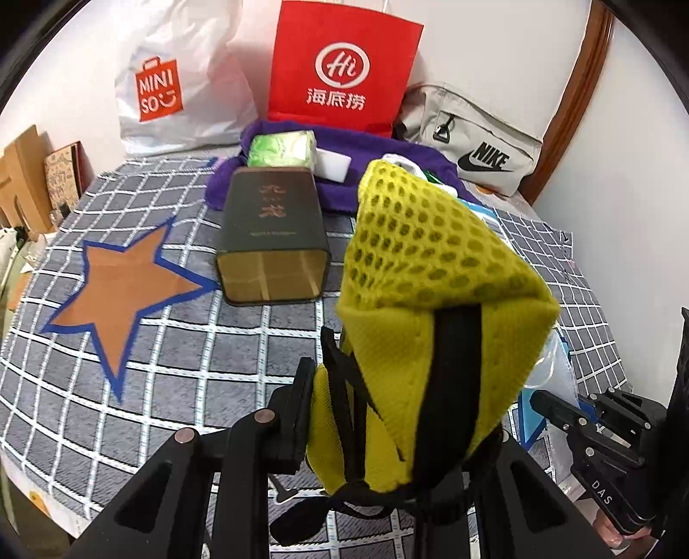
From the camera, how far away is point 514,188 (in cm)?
47.7

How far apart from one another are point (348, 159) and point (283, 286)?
0.713ft

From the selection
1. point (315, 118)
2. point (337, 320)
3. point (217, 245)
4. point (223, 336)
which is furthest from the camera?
point (315, 118)

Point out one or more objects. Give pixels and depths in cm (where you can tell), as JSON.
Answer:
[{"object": "Miniso bag", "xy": [172, 81]}, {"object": "green packet", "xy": [280, 148], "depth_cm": 26.2}, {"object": "purple towel", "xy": [379, 150]}, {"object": "dark tin box", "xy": [271, 232], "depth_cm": 17.1}]

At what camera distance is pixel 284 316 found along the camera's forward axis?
0.679 ft

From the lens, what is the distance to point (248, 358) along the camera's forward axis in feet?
0.589

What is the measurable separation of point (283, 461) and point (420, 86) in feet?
1.841

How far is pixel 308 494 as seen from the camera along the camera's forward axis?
0.439ft

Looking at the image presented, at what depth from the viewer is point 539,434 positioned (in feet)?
0.584

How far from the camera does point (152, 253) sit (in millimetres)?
209

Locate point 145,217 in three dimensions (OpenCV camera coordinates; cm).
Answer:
(-23.0, -9.6, 23.9)

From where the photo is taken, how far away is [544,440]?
0.567 ft

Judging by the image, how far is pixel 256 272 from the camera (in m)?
0.178

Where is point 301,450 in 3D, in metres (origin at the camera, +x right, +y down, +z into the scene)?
(-0.012, 0.045, 0.069)

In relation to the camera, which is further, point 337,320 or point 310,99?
point 310,99

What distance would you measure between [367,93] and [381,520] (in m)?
0.535

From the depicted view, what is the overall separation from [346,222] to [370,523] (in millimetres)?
284

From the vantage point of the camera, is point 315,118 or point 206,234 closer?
point 206,234
